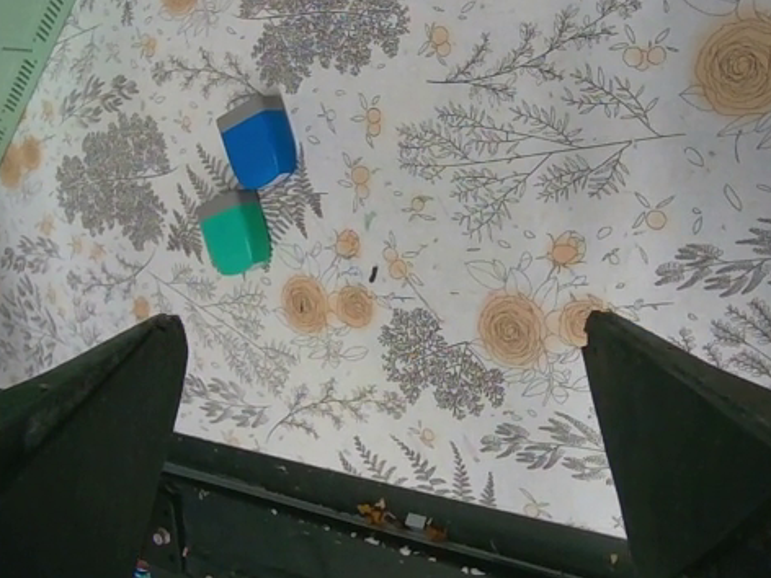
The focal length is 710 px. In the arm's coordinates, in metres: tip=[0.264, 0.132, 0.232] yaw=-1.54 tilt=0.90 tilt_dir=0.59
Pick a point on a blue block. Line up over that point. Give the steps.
Blue block: at (257, 136)
Where the gripper would land: (659, 221)
Error right in the picture ≈ -0.236 m
Error up in the picture ≈ 0.041 m
Picture right, in the arm's axes = (cos(yaw), sin(yaw)) = (cos(-1.54), sin(-1.54)) = (0.031, -1.000)
Picture up, in the arm's axes = (-sin(yaw), cos(yaw)) = (1.000, 0.031)
Move = error right × picture right + error up × picture up = -0.236 × (0.031, -1.000) + 0.041 × (1.000, 0.031) = (0.034, 0.237) m
New position = tip + move = (0.264, 0.132) + (0.034, 0.237) = (0.298, 0.369) m
Length of the move = √(0.034² + 0.237²) = 0.239 m
Lined up already (within 0.02 m)? 0.239 ≥ 0.02, so no
